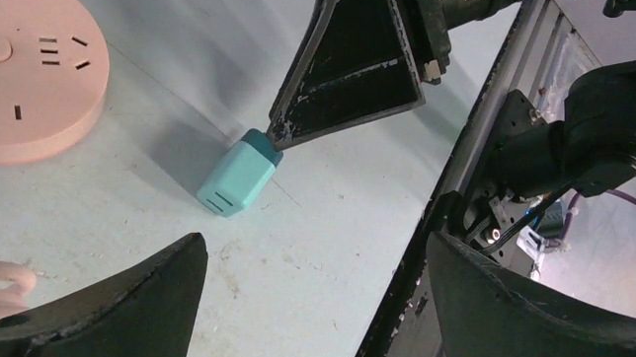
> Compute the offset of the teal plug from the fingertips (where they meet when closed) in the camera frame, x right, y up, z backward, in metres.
(-0.044, 0.026, -0.090)
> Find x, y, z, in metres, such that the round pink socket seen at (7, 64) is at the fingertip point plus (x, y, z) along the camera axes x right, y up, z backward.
(-0.150, 0.079, -0.053)
